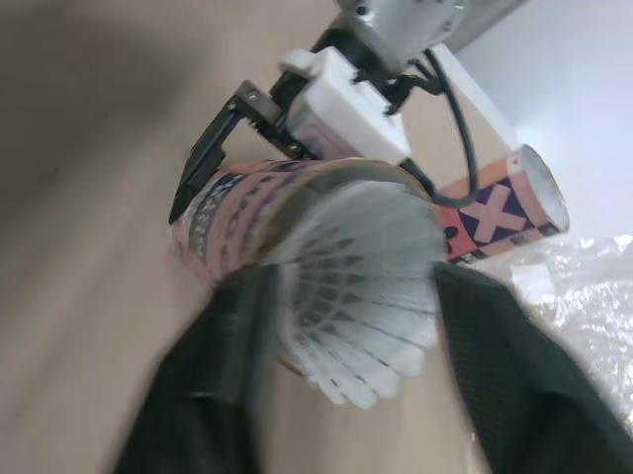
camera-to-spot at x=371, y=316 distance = 13.8 centimetres
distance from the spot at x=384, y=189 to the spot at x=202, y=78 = 22.1 centimetres
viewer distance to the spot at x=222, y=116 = 18.7 centimetres
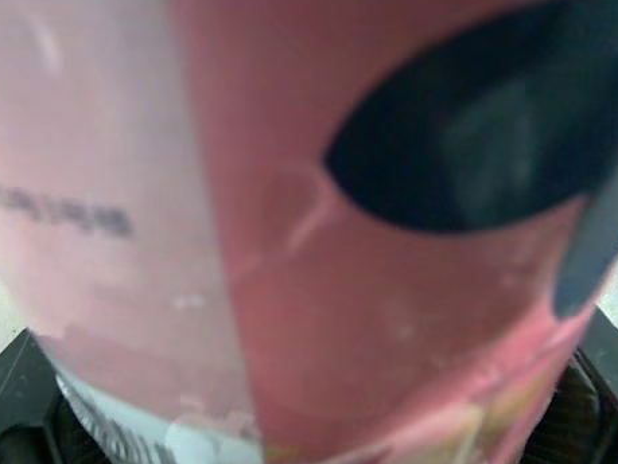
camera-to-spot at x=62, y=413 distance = 6.1 centimetres
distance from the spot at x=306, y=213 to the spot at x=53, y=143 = 2.2 centimetres
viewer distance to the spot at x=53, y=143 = 4.3 centimetres
